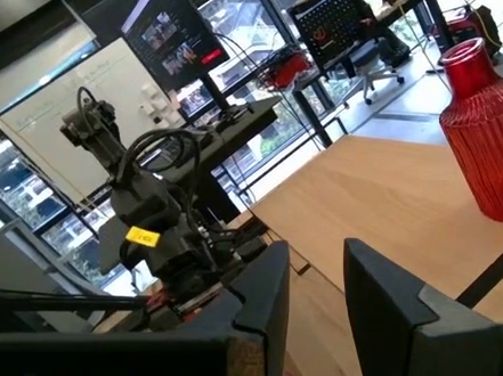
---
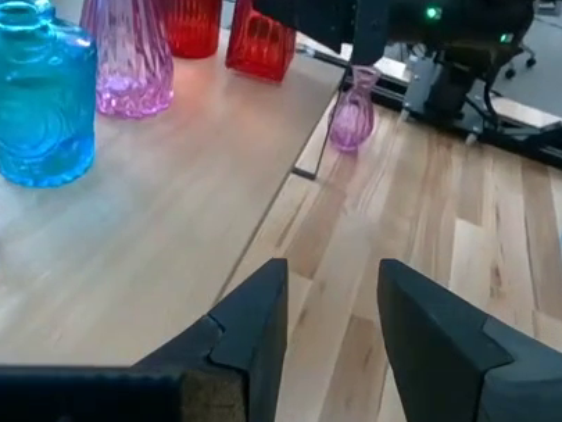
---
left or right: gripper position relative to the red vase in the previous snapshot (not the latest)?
left
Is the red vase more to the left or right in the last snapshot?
left
